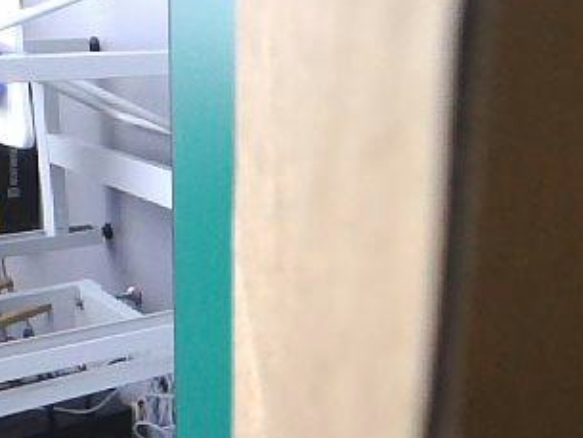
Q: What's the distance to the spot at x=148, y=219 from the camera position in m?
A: 2.39 metres
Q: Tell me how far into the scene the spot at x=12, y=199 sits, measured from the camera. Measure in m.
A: 2.77 metres
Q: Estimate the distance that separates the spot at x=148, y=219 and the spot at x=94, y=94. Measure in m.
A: 0.34 metres
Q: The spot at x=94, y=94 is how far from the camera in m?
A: 2.41 metres
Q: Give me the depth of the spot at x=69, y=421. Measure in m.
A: 2.47 metres
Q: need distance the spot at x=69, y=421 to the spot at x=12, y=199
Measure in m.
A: 0.70 metres
